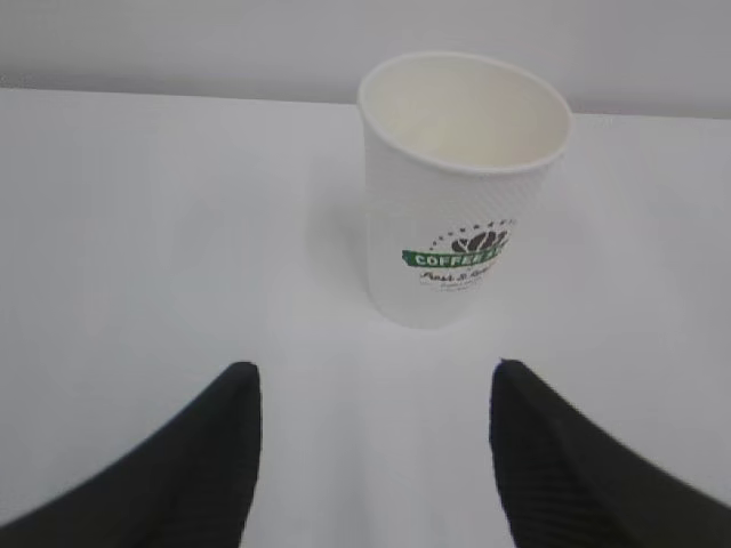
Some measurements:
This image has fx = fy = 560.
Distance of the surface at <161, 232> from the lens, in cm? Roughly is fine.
~32cm
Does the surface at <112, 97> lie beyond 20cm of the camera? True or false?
true
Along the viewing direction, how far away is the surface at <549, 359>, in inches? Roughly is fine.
~11in
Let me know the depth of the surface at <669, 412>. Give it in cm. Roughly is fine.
~27cm
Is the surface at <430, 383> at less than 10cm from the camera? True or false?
false
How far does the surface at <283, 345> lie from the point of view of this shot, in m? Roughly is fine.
~0.27m
